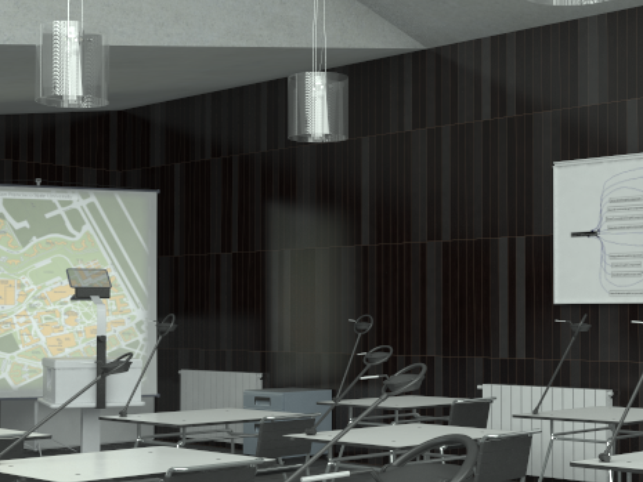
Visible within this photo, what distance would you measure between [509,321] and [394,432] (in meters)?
3.43

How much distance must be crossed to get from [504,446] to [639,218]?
11.0 feet

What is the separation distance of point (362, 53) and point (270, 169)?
5.74 feet

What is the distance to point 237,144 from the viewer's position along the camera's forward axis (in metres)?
11.0

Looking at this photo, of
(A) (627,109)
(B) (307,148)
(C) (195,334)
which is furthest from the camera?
(C) (195,334)

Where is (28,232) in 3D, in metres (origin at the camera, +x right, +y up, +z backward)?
(-2.45, 0.07, -10.37)

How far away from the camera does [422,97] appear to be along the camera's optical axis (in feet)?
31.2

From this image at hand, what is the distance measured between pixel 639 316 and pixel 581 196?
927 mm

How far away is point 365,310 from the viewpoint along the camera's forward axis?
32.1ft

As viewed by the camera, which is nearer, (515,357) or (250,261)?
(515,357)

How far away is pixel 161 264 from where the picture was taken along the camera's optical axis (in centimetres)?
1176

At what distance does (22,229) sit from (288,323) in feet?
7.73

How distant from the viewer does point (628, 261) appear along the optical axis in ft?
26.4

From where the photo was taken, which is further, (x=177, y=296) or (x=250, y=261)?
(x=177, y=296)

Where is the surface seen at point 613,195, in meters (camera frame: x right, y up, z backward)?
(1.95, 0.31, -8.16)

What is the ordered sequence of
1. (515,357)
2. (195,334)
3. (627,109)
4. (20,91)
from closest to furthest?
(627,109)
(515,357)
(20,91)
(195,334)

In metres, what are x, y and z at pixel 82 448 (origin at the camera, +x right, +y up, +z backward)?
(-1.45, -1.26, -7.45)

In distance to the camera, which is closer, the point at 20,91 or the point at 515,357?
the point at 515,357

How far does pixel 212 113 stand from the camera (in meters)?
11.3

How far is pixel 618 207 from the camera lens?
812cm

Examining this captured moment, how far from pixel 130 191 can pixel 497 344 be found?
144 inches

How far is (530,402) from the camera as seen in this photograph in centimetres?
850

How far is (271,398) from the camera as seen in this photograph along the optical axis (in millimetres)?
9701
